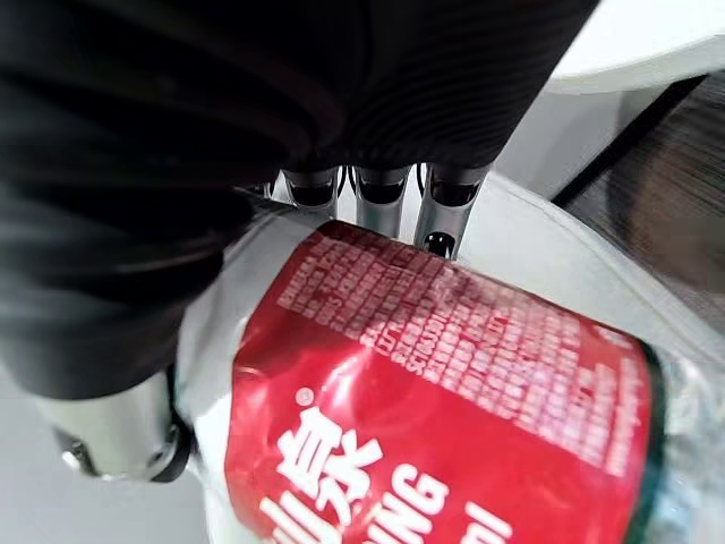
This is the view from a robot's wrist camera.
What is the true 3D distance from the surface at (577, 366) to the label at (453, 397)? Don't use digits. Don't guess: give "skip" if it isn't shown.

one inch

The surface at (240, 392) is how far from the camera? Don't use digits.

three inches

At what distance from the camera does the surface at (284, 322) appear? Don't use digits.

three inches

